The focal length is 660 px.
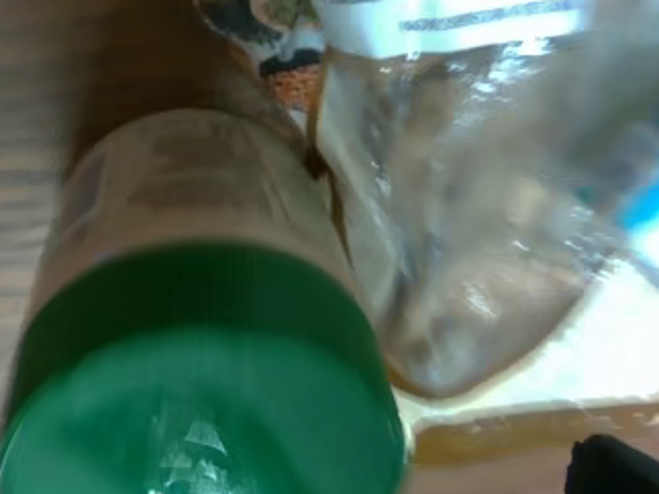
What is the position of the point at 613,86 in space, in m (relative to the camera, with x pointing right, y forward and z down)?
(0.052, 0.127, -0.030)

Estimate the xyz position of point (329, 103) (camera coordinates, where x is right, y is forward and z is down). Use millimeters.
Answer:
(0, 133, -29)

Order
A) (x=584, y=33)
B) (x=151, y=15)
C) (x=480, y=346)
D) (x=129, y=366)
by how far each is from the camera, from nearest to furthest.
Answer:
(x=129, y=366)
(x=584, y=33)
(x=151, y=15)
(x=480, y=346)

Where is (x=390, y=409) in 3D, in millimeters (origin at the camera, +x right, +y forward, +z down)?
(9, 103, 25)

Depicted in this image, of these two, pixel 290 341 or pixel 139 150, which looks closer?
pixel 290 341

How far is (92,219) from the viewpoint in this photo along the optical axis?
4.46 inches

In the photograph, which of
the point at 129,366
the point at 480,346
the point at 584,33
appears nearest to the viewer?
the point at 129,366

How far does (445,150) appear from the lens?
0.14 m

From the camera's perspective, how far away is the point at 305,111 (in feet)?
0.46

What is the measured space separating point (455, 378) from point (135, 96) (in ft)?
0.34

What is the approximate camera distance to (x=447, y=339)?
0.17 metres

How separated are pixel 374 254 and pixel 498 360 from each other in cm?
4.3

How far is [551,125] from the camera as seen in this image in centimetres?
13.3

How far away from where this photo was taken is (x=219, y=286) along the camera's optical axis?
3.73 inches

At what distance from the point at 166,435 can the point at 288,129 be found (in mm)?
91

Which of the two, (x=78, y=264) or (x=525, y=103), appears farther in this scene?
(x=525, y=103)

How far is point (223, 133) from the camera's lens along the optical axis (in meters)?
0.14

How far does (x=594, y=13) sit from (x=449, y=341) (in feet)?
0.26

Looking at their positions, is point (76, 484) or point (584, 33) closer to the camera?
point (76, 484)

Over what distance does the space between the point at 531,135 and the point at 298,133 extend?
0.05 meters

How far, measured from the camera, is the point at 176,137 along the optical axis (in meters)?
0.13

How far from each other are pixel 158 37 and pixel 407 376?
0.10 meters

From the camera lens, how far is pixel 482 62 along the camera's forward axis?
0.406 feet
